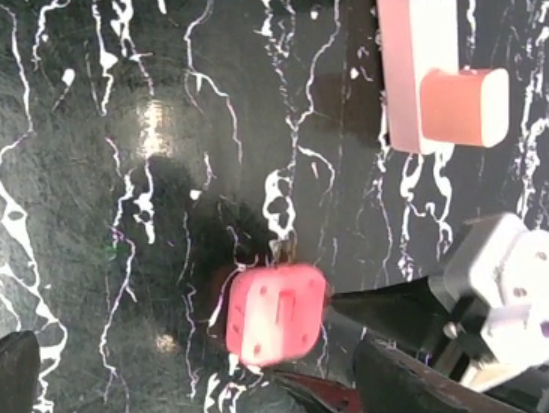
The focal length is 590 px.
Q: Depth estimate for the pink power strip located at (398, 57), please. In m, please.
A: about 0.39m
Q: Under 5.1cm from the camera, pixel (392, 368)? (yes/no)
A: no
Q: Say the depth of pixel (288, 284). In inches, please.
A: about 14in
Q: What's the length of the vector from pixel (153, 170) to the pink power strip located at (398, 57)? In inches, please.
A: about 7in
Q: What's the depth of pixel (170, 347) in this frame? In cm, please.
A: about 32cm
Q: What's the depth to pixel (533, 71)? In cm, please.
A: about 53cm
